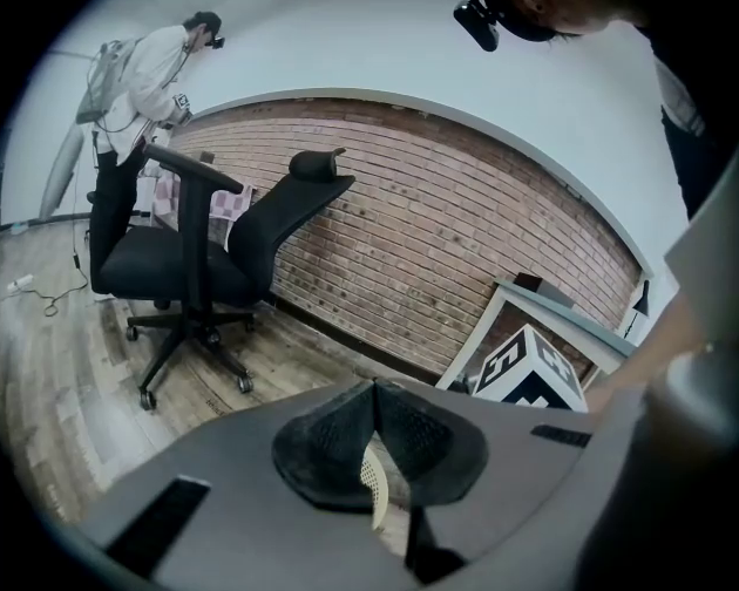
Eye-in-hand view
**How far is pixel (496,170) from me, looking through this camera? No need to be exact. Reply in plain English.**
It's 26 inches away.

**Which sits in front relative to the camera, pixel (279,387) or pixel (258,151)? Reply in plain English.**
Pixel (279,387) is closest.

**What is the distance between pixel (279,387) and pixel (496,170), measured point to point? No need to be exact. Reply in plain English.**
About 57 inches apart.

**If you measured from the camera, would pixel (428,157) or pixel (209,304) be closer? Reply in plain English.**
It looks like pixel (209,304) is nearer.

**Not the pixel distance, the real one: how far is pixel (241,172) from pixel (326,280)? No need to be exact. Reply in plain English.**
Around 44 inches.

